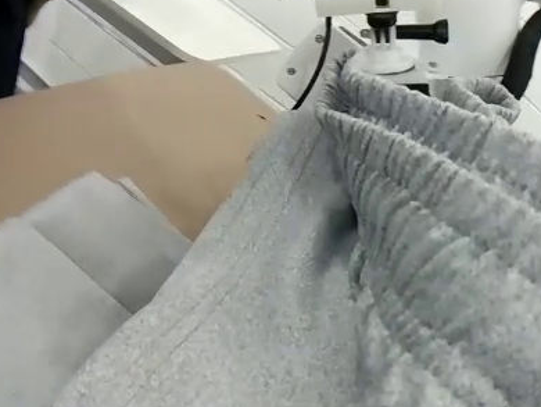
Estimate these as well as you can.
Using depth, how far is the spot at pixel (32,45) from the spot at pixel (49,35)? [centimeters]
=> 9.3 cm
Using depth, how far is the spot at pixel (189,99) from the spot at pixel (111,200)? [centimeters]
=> 27.2 cm
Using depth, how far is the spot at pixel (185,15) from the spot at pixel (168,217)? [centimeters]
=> 65.8 cm
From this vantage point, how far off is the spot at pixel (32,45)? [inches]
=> 70.4 in
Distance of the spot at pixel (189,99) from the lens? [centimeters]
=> 61.1 cm
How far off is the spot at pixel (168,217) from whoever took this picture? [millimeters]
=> 400 mm
